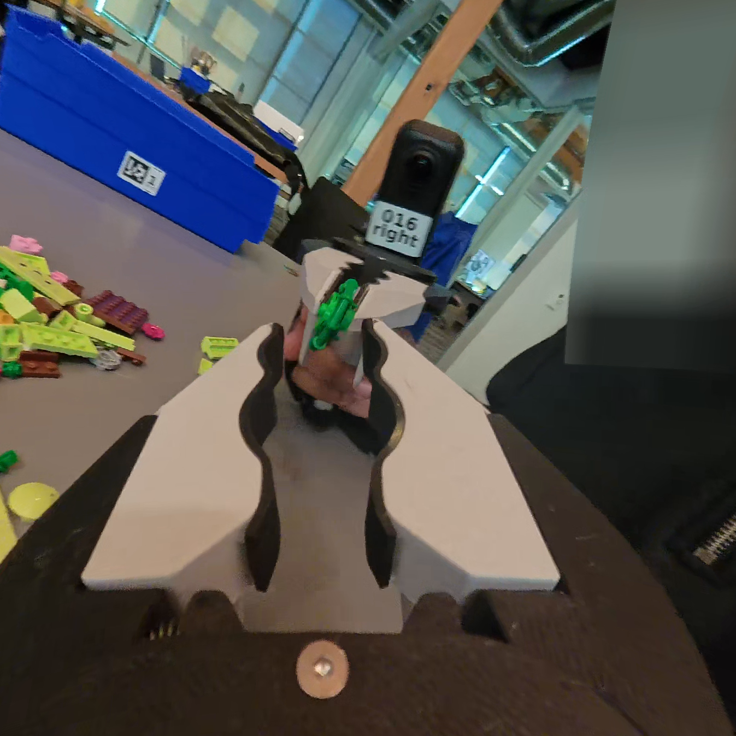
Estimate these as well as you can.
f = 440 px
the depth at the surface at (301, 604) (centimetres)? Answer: 18.8 centimetres
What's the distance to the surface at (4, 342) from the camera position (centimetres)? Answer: 18.4 centimetres
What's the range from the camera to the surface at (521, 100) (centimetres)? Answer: 488.2 centimetres
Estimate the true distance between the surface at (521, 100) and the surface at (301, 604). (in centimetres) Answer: 578.6 centimetres
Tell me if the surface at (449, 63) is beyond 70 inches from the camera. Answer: Yep
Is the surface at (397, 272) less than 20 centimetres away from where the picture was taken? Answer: Nope
